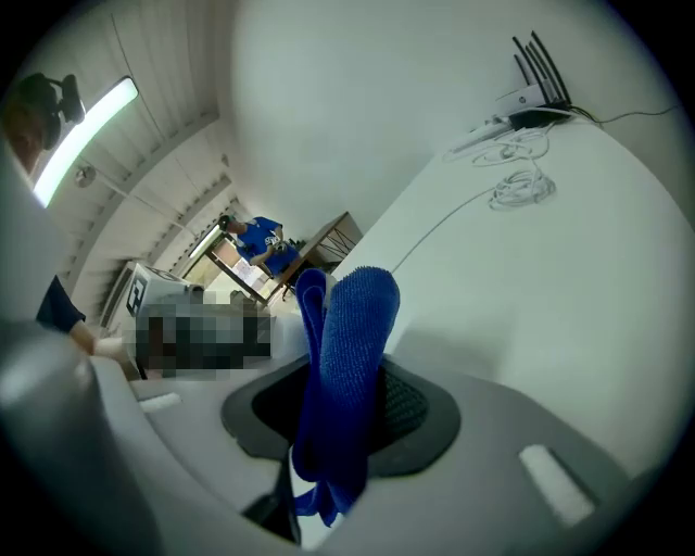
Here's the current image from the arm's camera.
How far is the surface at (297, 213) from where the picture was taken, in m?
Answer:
The surface at (297, 213) sits about 2.078 meters away.
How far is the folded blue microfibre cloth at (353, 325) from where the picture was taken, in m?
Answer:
The folded blue microfibre cloth at (353, 325) sits about 0.076 meters away.
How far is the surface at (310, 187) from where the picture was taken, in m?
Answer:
The surface at (310, 187) sits about 1.451 meters away.
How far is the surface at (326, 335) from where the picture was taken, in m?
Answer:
The surface at (326, 335) sits about 0.079 meters away.
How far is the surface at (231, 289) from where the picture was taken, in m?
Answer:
The surface at (231, 289) sits about 4.281 meters away.
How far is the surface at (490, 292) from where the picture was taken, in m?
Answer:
The surface at (490, 292) sits about 0.116 meters away.
